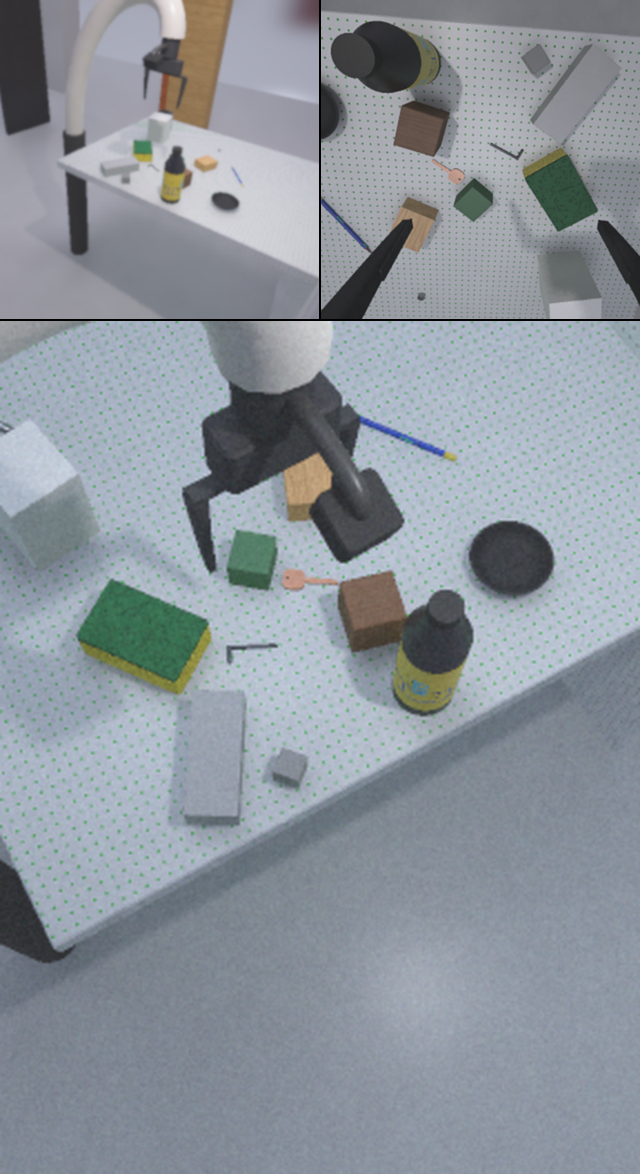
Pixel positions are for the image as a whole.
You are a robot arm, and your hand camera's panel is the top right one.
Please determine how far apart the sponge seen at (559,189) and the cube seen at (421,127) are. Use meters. 0.208 meters
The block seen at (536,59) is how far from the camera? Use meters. 0.310 meters
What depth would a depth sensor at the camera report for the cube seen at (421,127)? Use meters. 0.320 meters
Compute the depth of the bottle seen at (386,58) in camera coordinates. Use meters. 0.206 meters
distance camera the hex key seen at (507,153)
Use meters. 0.376 meters
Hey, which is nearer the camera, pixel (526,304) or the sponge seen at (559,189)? the sponge seen at (559,189)
